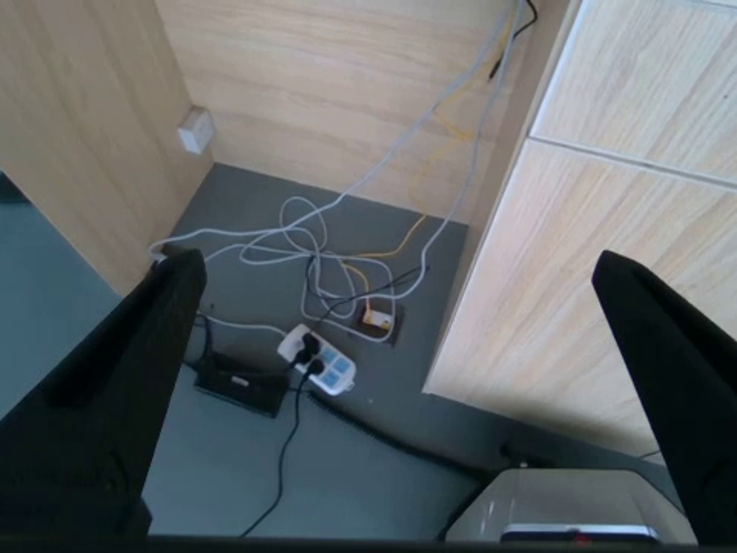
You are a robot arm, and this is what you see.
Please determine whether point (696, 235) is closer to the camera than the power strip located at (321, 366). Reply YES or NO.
YES.
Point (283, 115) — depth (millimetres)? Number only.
1080
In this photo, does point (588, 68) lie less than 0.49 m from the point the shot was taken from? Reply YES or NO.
YES.
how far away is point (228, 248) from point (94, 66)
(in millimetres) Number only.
435
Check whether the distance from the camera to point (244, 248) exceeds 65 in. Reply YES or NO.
NO.
